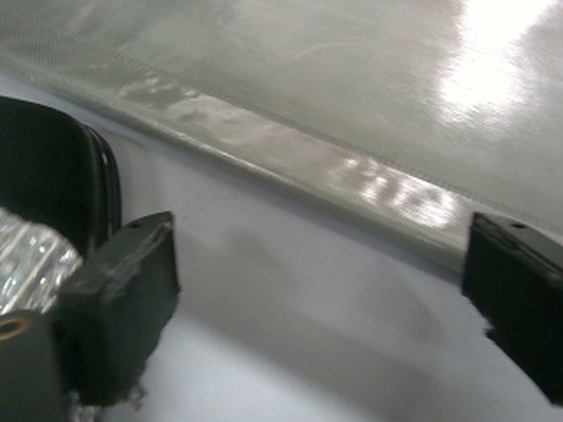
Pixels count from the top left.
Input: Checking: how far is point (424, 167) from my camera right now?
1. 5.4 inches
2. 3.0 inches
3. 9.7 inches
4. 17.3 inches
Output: 1
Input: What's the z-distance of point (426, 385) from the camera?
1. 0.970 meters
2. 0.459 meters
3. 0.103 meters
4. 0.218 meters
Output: 3
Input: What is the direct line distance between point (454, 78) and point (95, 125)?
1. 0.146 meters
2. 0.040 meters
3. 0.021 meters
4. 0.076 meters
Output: 1
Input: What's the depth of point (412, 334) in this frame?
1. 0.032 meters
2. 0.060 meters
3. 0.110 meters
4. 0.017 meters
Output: 3
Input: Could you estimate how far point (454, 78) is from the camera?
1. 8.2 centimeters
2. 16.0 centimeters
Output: 2
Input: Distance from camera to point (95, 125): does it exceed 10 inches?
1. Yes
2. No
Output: 2
